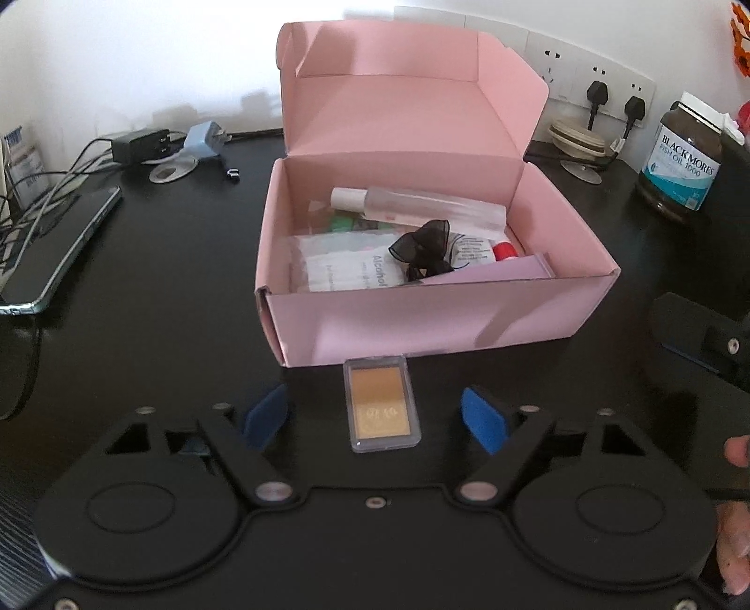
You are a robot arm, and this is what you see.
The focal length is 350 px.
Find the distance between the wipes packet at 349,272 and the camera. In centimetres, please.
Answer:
Maybe 19 cm.
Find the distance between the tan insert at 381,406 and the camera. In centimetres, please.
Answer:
Maybe 15 cm.
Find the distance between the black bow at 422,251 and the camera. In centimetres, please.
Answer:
Maybe 19 cm.
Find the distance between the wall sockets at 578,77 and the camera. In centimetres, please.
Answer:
Maybe 34 cm.
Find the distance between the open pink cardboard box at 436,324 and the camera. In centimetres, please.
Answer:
Maybe 16 cm.
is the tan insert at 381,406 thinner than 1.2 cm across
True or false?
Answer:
False.
